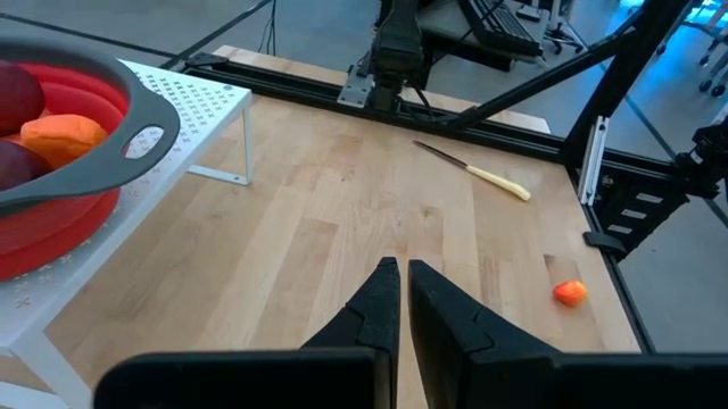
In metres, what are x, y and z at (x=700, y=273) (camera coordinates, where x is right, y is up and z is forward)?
(1.633, -0.320, 1.785)

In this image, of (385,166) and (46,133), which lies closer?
(46,133)

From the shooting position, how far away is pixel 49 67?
0.874 feet

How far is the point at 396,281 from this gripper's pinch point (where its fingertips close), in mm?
19

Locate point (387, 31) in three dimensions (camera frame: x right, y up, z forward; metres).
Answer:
(0.033, 0.290, 0.600)

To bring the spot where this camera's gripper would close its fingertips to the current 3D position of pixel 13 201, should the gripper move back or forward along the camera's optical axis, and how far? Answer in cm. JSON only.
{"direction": "forward", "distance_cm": 4.6}

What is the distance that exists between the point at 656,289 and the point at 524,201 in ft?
5.13

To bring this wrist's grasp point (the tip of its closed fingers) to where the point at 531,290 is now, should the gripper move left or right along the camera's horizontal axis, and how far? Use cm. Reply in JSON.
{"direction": "right", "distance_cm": 19.2}

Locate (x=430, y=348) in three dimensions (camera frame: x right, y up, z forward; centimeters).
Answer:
(1.4, -3.0, 8.0)

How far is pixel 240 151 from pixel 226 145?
26 mm

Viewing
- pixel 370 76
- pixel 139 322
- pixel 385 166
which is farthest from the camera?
pixel 370 76

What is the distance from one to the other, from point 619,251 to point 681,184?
0.926 feet

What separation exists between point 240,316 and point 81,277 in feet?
0.53

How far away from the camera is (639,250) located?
183.8 centimetres

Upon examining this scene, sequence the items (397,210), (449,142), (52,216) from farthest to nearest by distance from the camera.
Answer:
1. (449,142)
2. (397,210)
3. (52,216)

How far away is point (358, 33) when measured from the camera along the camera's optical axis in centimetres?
340.2

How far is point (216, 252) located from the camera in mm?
417

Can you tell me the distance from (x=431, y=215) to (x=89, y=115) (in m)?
0.40

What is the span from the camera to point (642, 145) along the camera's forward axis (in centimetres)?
266.1

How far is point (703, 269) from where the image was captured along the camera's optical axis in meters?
1.80

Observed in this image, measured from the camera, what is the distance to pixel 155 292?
368 mm

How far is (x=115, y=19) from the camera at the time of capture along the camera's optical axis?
283.5 cm

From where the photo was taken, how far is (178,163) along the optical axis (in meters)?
0.31

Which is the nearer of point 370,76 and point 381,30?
point 381,30

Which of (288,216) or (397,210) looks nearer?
(288,216)

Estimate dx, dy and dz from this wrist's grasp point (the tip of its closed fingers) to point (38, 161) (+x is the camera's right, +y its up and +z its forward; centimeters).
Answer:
(-17.3, 4.2, 7.0)

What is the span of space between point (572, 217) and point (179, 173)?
54.8 centimetres
